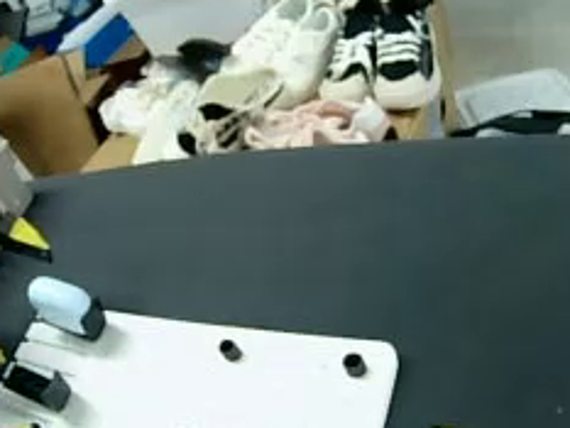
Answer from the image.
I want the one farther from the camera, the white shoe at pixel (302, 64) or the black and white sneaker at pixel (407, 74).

the white shoe

